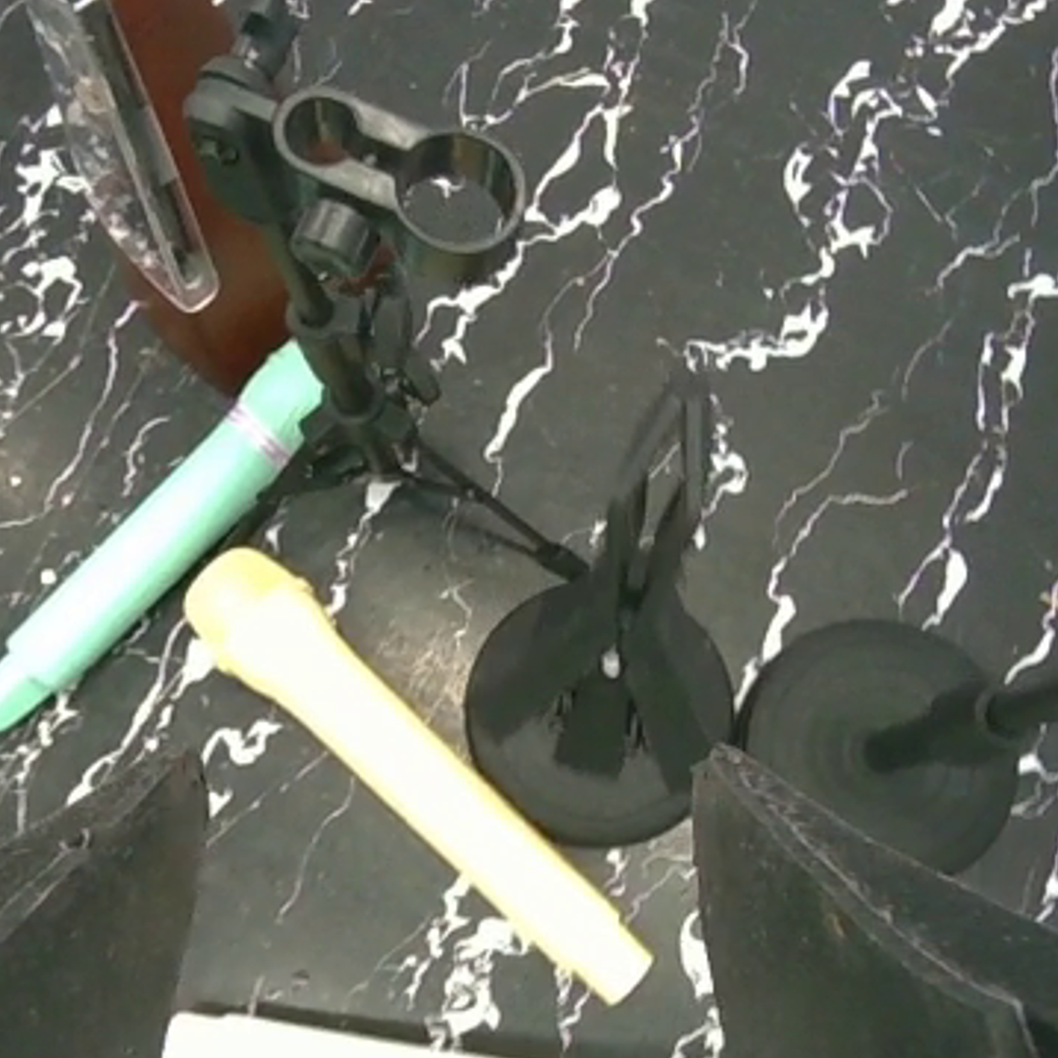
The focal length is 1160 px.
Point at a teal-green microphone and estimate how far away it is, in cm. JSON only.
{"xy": [201, 502], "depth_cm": 47.8}
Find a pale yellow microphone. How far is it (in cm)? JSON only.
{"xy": [260, 620], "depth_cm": 45.3}
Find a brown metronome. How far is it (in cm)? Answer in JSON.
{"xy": [122, 19], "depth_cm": 34.4}
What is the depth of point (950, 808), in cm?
45.0
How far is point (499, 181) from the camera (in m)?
0.250
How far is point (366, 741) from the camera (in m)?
0.453
